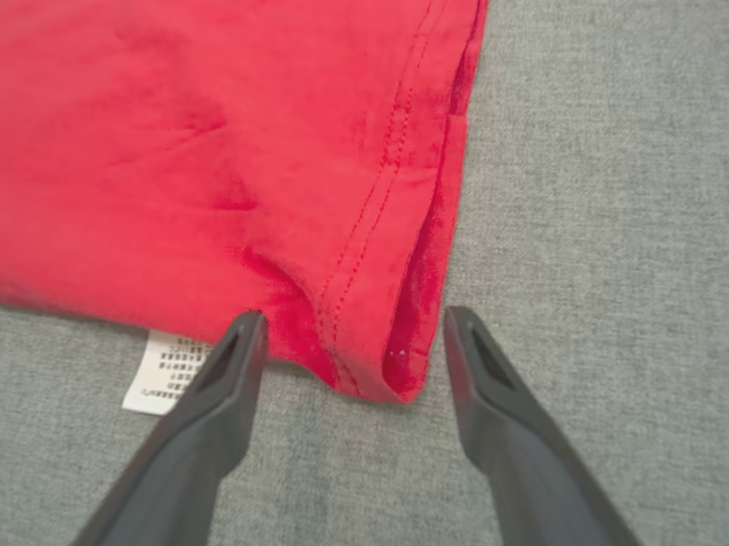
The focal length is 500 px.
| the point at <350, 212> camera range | 5.1 inches |
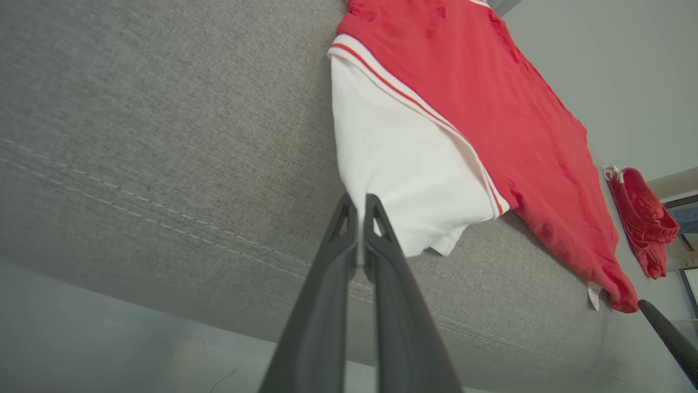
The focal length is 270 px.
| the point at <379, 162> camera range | 5.8 inches |
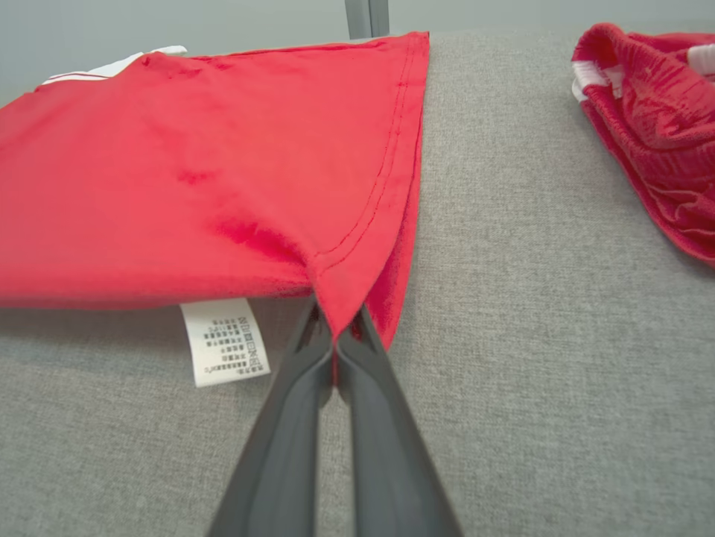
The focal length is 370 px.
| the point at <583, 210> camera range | 6.9 inches |
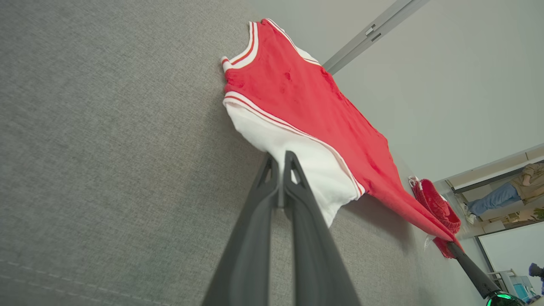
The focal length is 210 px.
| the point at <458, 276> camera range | 19.1 inches |
